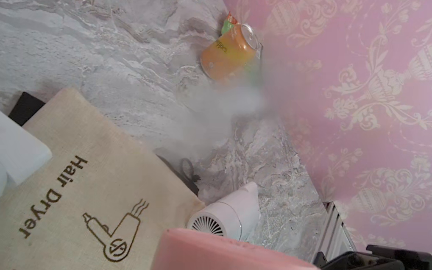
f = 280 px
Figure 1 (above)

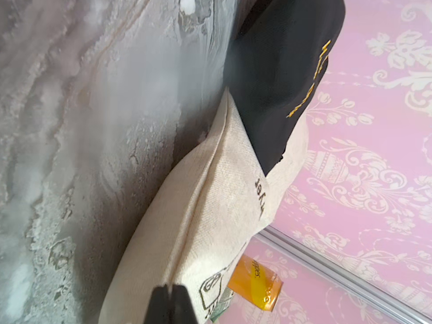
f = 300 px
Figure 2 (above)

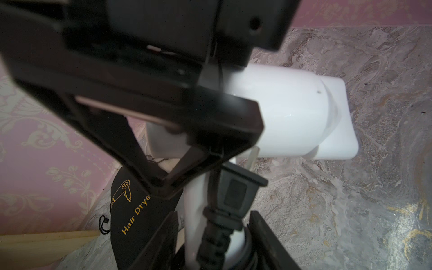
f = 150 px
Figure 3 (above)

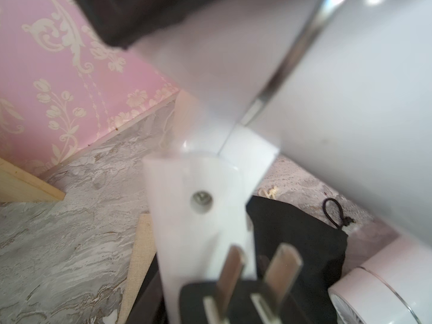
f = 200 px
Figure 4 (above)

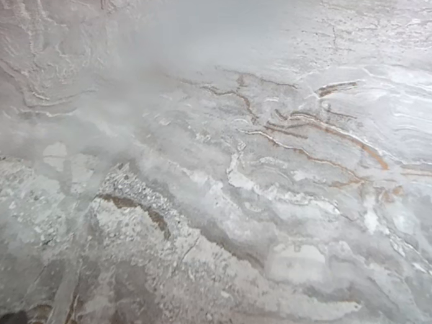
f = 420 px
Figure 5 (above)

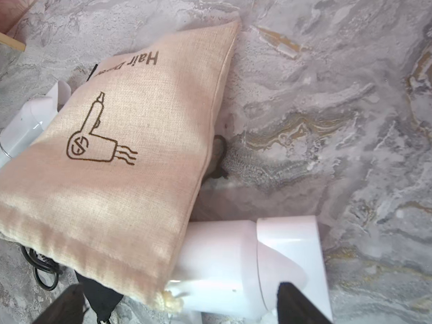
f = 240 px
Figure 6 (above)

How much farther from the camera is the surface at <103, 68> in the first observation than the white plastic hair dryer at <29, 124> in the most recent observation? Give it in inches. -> 5.2 inches
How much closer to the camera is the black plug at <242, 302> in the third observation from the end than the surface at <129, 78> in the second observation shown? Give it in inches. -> 3.7 inches
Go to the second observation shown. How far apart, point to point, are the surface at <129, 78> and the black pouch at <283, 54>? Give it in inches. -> 4.6 inches
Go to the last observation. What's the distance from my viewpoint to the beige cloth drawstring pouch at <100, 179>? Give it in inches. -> 7.7 inches
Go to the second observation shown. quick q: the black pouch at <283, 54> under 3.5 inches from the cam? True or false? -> False
